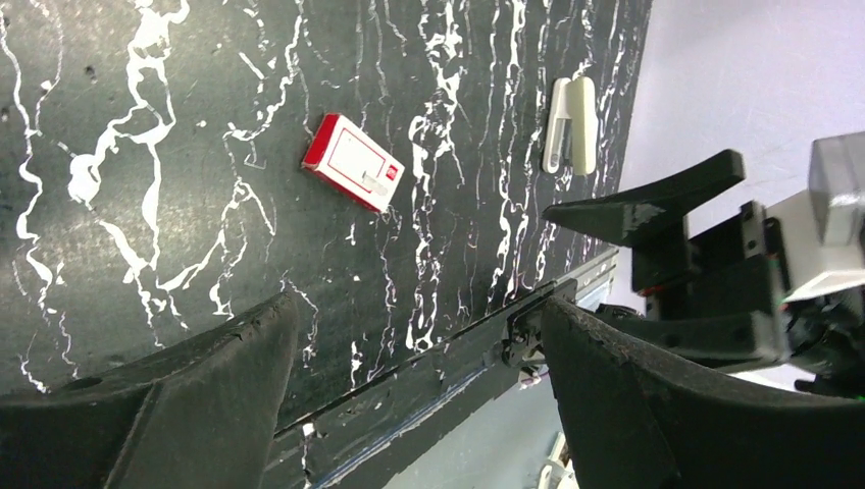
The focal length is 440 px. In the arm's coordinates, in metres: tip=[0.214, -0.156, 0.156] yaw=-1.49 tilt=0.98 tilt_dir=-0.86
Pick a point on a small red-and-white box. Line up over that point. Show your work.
Small red-and-white box: at (347, 160)
Going straight down, the gripper lands at: (211, 220)
Offset right in the picture ~ 0.082 m
Offset up in the picture ~ 0.023 m
Picture right, in the arm's axes = (cos(yaw), sin(yaw)) = (cos(-1.49), sin(-1.49)) = (0.081, -0.997)
Picture up, in the arm's axes = (-sin(yaw), cos(yaw)) = (0.997, 0.081)
Move = offset right * picture right + offset up * picture up = 0.082 * (0.081, -0.997) + 0.023 * (0.997, 0.081) = (0.030, -0.080) m
New position = tip + move = (0.214, -0.156) + (0.030, -0.080) = (0.244, -0.236) m
Length of the move = sqrt(0.030**2 + (-0.080)**2) = 0.085 m
Lined up to begin with (within 0.02 m)? 0.085 >= 0.02, so no
